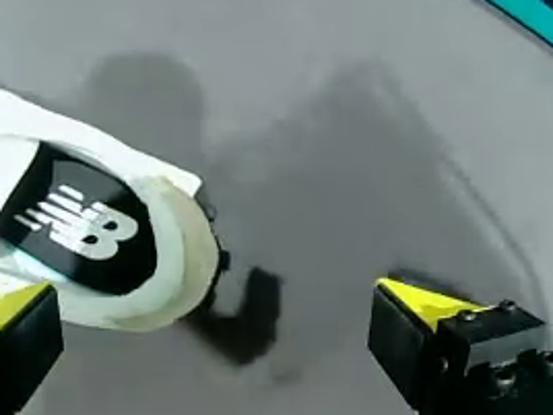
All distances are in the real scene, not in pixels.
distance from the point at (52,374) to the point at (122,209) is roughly 12.5 centimeters
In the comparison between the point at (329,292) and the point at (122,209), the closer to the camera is the point at (122,209).
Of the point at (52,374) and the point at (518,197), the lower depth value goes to the point at (52,374).
